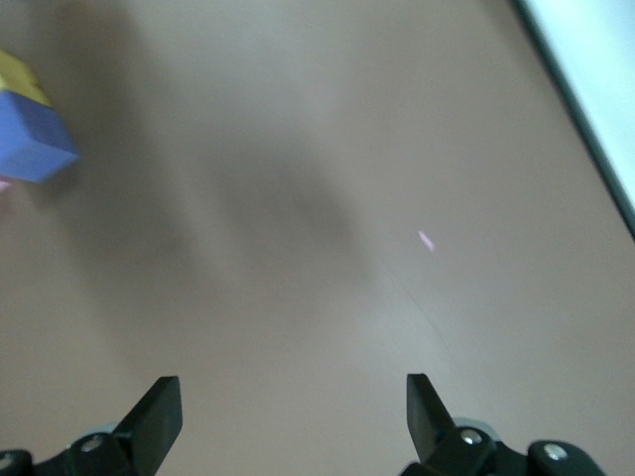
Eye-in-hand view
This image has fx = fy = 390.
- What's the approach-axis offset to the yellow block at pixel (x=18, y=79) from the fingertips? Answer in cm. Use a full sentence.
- Projected onto the approach axis, the distance from the fingertips to the yellow block at pixel (x=18, y=79) comes to 26 centimeters.
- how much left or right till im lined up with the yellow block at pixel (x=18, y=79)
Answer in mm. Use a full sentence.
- With respect to the gripper tips, the lateral displacement of the yellow block at pixel (x=18, y=79) is 301 millimeters to the left.
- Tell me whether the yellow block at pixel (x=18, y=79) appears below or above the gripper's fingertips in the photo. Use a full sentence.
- In the photo, the yellow block at pixel (x=18, y=79) is above the gripper's fingertips.
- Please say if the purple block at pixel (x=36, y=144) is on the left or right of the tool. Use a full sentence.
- For alignment with the purple block at pixel (x=36, y=144), the direction of travel is left.
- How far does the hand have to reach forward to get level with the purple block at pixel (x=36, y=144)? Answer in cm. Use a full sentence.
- In the gripper's forward direction, the gap from the tips to the purple block at pixel (x=36, y=144) measures 23 centimeters.
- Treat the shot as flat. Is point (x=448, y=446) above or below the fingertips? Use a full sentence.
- In the shot, point (x=448, y=446) is below the fingertips.
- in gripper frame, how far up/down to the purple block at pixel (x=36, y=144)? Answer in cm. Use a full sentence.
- The gripper's vertical error to the purple block at pixel (x=36, y=144), expressed in its own frame, is 13 centimeters up.
